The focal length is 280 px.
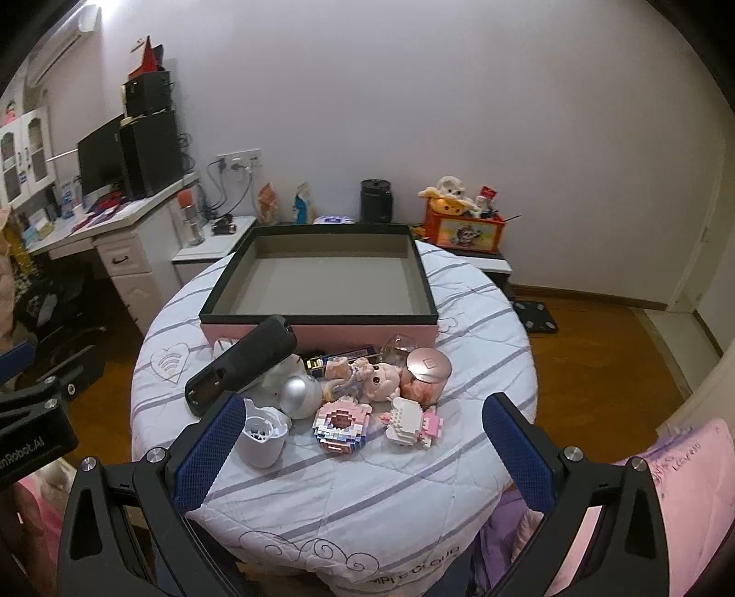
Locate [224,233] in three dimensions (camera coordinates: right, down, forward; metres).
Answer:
(-0.630, -0.370, 1.155)

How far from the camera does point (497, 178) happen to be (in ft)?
3.686

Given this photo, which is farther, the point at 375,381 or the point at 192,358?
the point at 192,358

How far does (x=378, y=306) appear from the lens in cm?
39.1

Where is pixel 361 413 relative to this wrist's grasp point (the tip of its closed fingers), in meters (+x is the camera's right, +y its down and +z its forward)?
(-0.002, 0.055, 0.122)

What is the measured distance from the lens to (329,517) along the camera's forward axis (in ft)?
0.632

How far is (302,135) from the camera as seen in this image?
1.044 m

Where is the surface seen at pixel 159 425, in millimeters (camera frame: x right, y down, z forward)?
(-227, 124, 240)

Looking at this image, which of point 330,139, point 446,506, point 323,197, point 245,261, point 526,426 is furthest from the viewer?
point 323,197

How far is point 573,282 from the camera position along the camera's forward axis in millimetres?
1481

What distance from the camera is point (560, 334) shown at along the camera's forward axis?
1.329m

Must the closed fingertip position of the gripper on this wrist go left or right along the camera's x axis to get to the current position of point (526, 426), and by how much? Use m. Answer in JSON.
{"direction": "right", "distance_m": 0.054}

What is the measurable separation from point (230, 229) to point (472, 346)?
3.827ft

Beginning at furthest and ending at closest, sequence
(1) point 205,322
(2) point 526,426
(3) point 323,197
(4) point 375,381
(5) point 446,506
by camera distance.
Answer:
1. (3) point 323,197
2. (1) point 205,322
3. (4) point 375,381
4. (5) point 446,506
5. (2) point 526,426

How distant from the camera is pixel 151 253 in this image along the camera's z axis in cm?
89.3

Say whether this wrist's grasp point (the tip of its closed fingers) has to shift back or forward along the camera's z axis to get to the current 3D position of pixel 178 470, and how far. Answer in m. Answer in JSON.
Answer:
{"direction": "back", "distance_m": 0.071}

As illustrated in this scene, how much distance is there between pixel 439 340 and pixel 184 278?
1.203 m

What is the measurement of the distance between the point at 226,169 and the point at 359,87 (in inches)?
28.38

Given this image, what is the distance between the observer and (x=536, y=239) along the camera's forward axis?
131.9cm

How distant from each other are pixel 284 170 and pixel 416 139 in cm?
61.1

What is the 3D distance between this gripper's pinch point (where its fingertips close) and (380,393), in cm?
14.7

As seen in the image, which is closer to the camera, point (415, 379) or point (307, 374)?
point (415, 379)

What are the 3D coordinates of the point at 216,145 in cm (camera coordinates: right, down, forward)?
(-69.9, -81.1, 104.6)

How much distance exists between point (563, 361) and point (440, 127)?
1276 mm

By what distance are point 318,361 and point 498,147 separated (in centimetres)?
127.6

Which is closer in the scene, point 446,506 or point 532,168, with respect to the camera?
point 446,506

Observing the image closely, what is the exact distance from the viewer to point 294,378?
0.852ft
